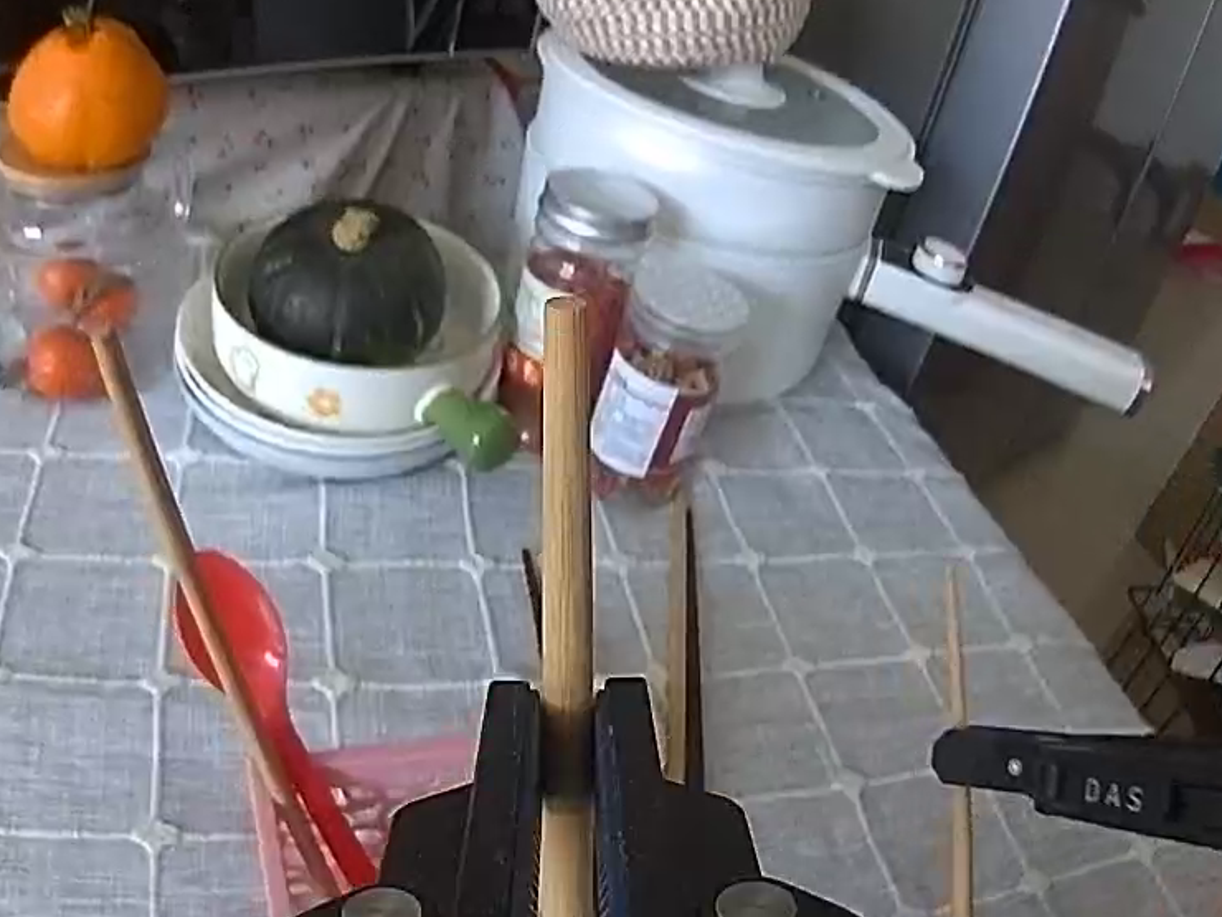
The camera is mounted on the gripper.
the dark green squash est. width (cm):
10
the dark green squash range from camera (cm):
47
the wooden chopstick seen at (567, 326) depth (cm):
17
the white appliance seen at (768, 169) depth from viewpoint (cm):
51
